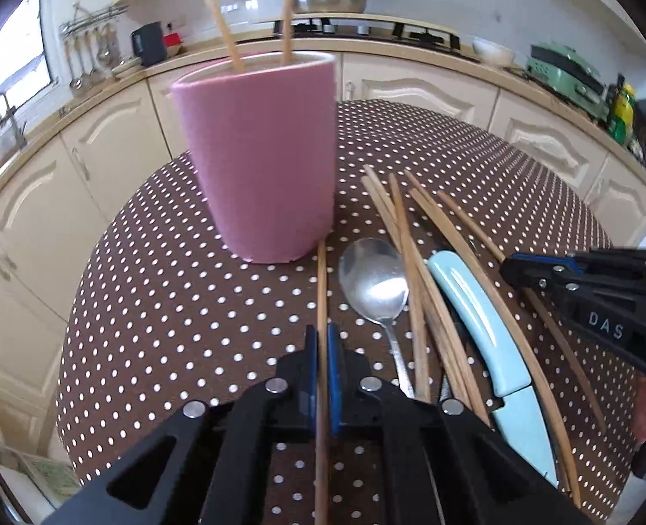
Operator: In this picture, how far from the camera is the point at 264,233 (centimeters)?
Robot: Maybe 13.7 cm.
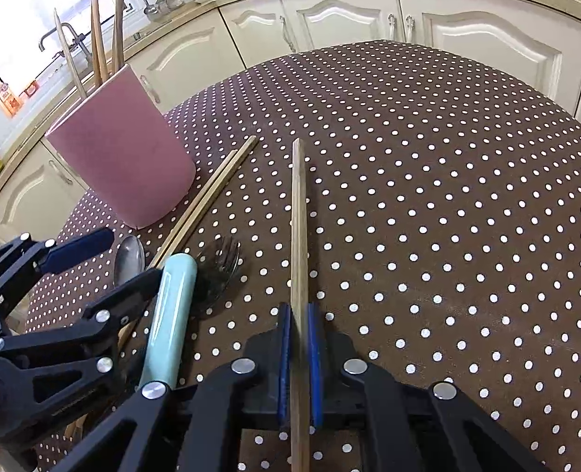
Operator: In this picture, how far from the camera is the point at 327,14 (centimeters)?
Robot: Maybe 60.2 cm.
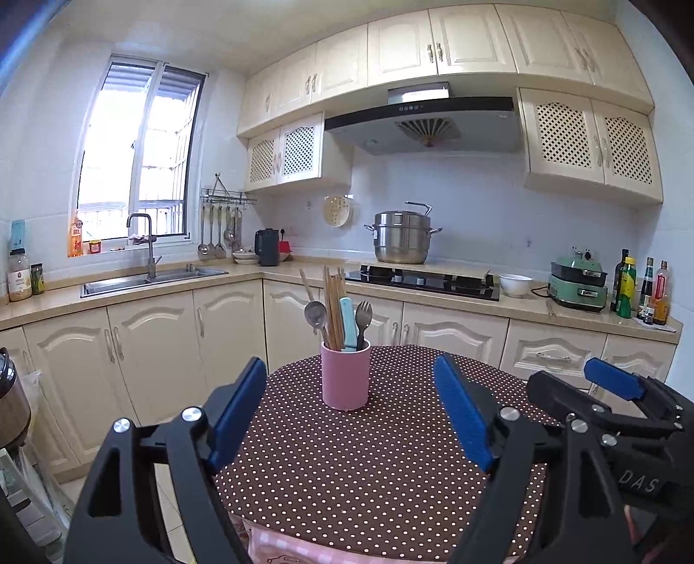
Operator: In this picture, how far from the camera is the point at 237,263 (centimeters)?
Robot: Maybe 177.9 cm.
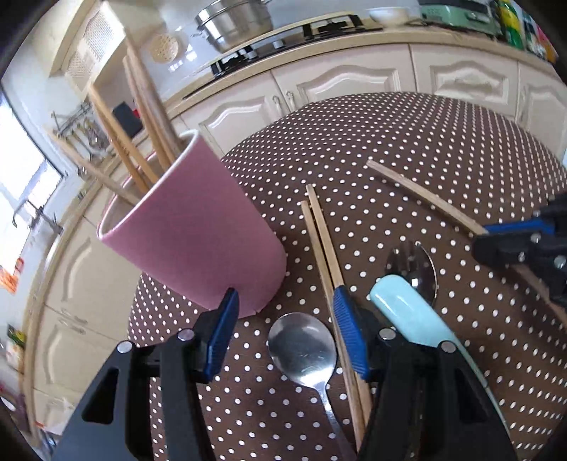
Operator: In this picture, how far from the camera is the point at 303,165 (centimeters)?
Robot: Maybe 23.3 cm.
